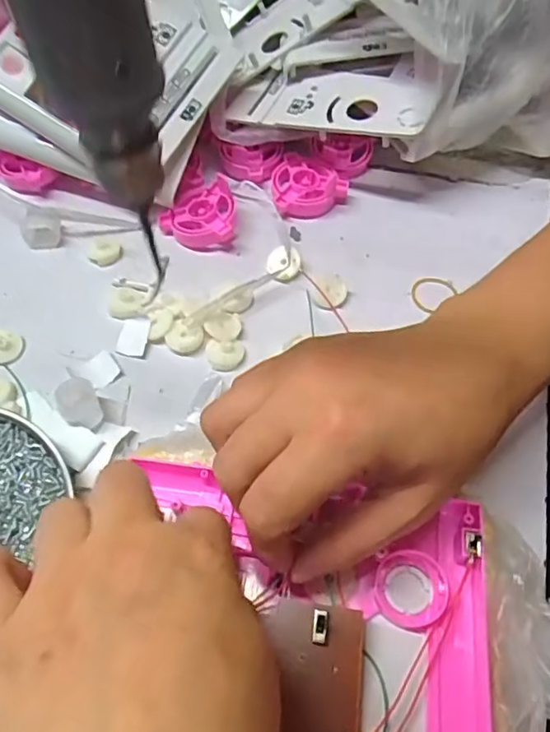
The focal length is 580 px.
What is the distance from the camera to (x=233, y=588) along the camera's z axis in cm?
17.5

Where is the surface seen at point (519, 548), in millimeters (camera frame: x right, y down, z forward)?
(116, 86, 273)

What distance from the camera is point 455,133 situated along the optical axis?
15.27 inches

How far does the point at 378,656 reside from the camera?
24.2 cm

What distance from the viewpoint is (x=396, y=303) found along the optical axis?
1.242 ft

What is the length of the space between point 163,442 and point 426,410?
0.15 meters

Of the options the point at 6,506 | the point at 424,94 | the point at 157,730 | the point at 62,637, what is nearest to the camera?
the point at 157,730

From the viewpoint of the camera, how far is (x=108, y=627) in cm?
15.9

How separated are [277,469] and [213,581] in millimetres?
45

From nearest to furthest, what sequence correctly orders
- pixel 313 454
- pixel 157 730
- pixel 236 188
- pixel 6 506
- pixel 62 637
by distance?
1. pixel 157 730
2. pixel 62 637
3. pixel 313 454
4. pixel 6 506
5. pixel 236 188

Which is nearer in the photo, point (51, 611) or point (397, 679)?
point (51, 611)

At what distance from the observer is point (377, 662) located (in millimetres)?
241

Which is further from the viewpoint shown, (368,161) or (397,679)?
(368,161)

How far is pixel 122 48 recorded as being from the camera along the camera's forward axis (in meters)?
0.15

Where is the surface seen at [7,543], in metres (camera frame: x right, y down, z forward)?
(-0.128, 0.085, 0.277)

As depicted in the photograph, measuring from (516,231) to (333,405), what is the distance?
0.29 m

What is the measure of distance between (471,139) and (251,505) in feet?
1.05

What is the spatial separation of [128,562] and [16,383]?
0.20 m

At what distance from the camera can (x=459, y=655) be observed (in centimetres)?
23.4

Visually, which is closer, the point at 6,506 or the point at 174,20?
the point at 6,506

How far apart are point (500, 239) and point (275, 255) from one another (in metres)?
0.16

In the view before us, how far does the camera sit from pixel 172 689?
0.473 ft

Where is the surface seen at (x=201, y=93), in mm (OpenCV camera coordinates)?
(-50, -184, 388)
